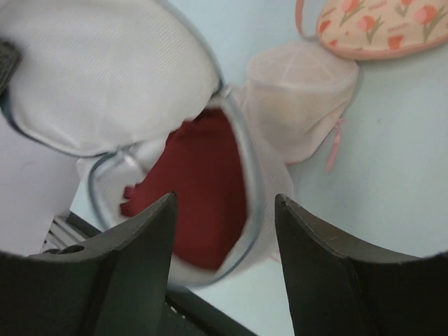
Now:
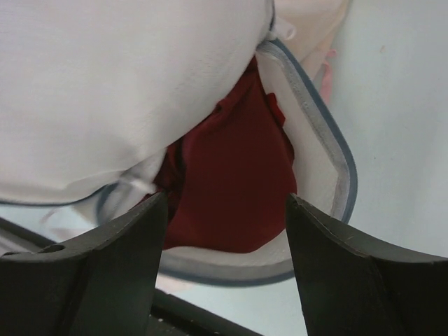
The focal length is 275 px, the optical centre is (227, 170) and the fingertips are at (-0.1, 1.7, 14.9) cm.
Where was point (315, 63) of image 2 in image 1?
[327, 126]
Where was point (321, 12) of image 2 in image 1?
[330, 92]
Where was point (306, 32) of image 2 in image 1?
[318, 104]
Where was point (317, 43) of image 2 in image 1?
[328, 112]
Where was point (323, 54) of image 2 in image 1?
[334, 120]
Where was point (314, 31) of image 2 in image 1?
[325, 104]
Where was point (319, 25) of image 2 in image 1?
[328, 101]
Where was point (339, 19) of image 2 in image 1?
[346, 98]
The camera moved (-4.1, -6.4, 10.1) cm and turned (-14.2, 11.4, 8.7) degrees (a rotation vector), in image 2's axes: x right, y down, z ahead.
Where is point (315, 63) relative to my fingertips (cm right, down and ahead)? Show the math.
Match in image 1: (327, 126)
Lens distortion: small
Corrected for the turn = (327, 126) rotated by (14.2, -11.4, -8.7) degrees = (261, 44)
Disparity in x = 261 - 315 = -54 px
Pixels from centre = 261 - 227 = 34 px
Depth = (focal length × move right - pixels from centre × move ahead) / disparity = (275 × (-4.1) - 34 × 10.1) / (-54) = (-1127.5 - 343.4) / (-54) = -1470.9 / (-54) = 27.2 cm
Right of the camera ≈ 8.8 cm
Down from the camera ≈ -10.7 cm
Offset = (right, down, depth) - fingertips = (8.8, -10.7, 27.2) - (-0.1, 1.7, 14.9) = (8.9, -12.4, 12.3) cm
If I closed now, would that point be between the fingertips? no
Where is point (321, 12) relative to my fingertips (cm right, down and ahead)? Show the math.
Match in image 1: (330, 92)
Lens distortion: small
Corrected for the turn = (330, 92) rotated by (14.2, -11.4, -8.7) degrees = (260, 5)
Disparity in x = 260 - 321 = -61 px
Pixels from centre = 260 - 227 = 33 px
Depth = (focal length × move right - pixels from centre × move ahead) / disparity = (275 × (-4.1) - 33 × 10.1) / (-61) = (-1127.5 - 333.3) / (-61) = -1460.8 / (-61) = 23.9 cm
Right of the camera ≈ 8.3 cm
Down from the camera ≈ -13.9 cm
Offset = (right, down, depth) - fingertips = (8.3, -13.9, 23.9) - (-0.1, 1.7, 14.9) = (8.4, -15.6, 9.0) cm
If I closed now, would that point be between the fingertips? no
